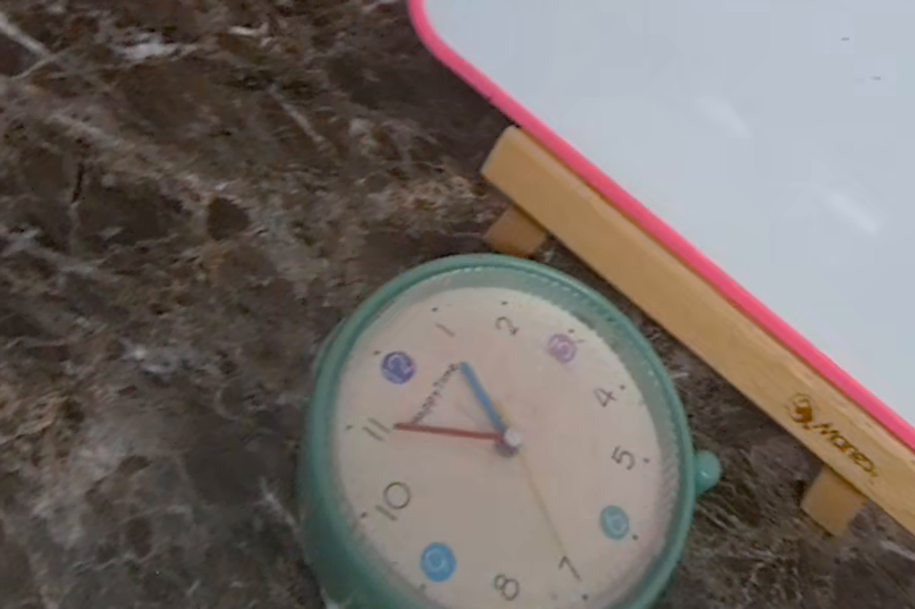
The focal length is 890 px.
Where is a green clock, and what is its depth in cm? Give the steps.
Location: (497, 463)
Edge pixels: (309, 403), (683, 553)
Apparent span = sqrt((683 - 309)^2 + (553 - 403)^2) = 403 px
Actual span ≈ 11.8 cm
Depth = focal length * actual span / apparent span = 890 * 11.8 / 403 = 26.1 cm
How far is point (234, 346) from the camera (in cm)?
29.4
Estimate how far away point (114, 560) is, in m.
0.25
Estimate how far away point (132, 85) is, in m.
0.33
